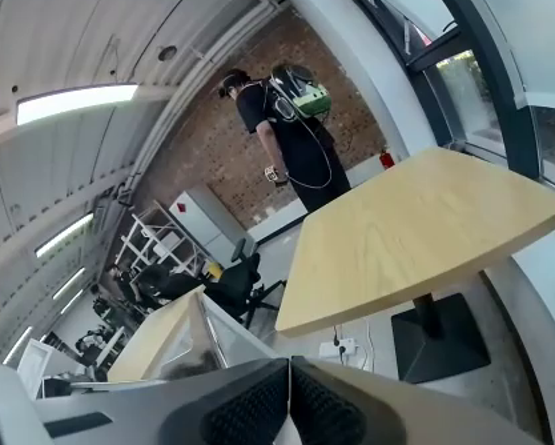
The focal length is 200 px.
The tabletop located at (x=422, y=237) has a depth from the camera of 0.31 metres.
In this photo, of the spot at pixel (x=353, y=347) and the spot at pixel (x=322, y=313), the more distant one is the spot at pixel (x=353, y=347).
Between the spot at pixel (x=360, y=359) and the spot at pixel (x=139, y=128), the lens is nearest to the spot at pixel (x=360, y=359).
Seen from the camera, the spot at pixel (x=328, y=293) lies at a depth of 0.37 metres.
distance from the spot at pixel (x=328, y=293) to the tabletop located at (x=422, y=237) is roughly 0.21 metres
